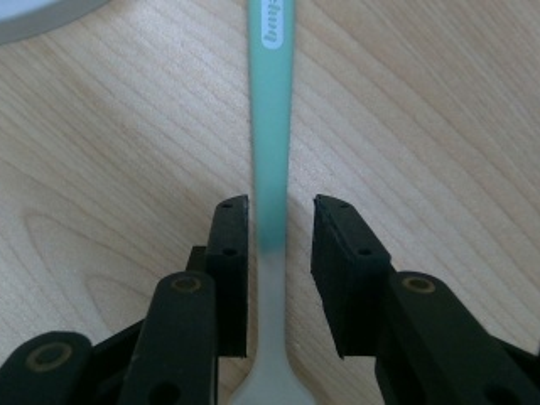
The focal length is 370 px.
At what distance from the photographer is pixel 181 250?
121 millimetres

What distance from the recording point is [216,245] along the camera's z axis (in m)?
0.076

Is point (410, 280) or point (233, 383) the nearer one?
point (410, 280)

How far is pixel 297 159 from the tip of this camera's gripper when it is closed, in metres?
0.026

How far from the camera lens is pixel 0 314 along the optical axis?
115mm

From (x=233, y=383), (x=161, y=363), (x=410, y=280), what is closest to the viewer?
(x=161, y=363)

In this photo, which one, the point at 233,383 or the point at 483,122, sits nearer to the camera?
the point at 233,383

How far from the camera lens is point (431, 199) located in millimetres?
129

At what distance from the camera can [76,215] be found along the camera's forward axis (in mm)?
116

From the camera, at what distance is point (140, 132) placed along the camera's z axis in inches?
4.63

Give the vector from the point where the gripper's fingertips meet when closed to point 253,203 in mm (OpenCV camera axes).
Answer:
(-8, -8, 9)

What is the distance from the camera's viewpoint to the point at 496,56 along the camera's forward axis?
13.1 cm

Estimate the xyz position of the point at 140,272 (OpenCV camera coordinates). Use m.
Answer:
(-0.043, 0.023, 0.119)

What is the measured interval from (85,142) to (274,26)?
71mm

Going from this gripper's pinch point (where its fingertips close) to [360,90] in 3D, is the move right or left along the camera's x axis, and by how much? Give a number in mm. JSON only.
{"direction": "right", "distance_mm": 27}

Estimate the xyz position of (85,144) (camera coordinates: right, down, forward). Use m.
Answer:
(-0.060, -0.019, 0.116)

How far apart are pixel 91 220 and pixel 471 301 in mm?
133

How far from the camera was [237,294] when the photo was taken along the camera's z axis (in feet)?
0.247

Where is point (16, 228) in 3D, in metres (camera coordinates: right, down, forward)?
(-0.083, 0.009, 0.114)

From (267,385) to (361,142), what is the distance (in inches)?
3.29

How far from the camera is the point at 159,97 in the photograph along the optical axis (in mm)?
118

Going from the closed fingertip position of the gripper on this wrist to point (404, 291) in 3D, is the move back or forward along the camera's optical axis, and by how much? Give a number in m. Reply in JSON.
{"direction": "back", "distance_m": 0.043}

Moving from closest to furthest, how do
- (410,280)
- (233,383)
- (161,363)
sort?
1. (161,363)
2. (410,280)
3. (233,383)

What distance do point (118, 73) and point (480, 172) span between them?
0.417ft

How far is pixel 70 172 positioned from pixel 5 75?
37 mm

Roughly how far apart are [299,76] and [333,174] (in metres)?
0.035

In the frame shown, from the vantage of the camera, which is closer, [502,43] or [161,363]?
[161,363]
